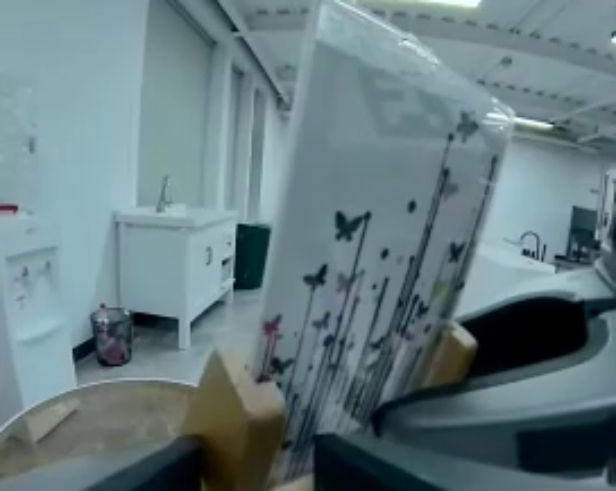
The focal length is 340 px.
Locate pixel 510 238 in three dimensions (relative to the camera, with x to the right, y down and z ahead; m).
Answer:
(3.236, -0.129, 5.224)

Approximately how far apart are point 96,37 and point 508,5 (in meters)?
3.17

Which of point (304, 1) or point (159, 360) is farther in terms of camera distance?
point (304, 1)

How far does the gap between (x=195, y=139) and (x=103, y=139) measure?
4.930 ft

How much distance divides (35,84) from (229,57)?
278.0 cm

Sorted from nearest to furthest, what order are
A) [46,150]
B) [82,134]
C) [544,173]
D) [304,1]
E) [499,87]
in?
[46,150] → [82,134] → [304,1] → [499,87] → [544,173]

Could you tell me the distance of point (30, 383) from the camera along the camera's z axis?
0.87 m

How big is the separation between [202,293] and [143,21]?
177.3cm

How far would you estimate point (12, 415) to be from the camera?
85.0cm

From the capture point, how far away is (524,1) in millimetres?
2365

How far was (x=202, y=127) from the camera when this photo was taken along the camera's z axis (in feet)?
10.33

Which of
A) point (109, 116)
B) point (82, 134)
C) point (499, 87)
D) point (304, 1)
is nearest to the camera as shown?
point (82, 134)

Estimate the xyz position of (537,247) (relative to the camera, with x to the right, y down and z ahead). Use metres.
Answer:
(2.272, 0.004, 3.161)

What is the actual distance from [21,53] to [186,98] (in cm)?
184.3

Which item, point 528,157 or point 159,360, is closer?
point 159,360

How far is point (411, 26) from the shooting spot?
2.99 m

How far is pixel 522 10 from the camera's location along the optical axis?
250.1 centimetres

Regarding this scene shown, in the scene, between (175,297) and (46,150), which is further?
(175,297)

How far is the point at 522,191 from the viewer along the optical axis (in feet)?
16.74

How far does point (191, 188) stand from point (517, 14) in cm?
338.3

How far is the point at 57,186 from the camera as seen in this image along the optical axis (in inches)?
50.59

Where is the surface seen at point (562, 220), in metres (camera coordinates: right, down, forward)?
(4.065, -0.422, 4.982)

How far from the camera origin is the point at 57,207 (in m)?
1.29
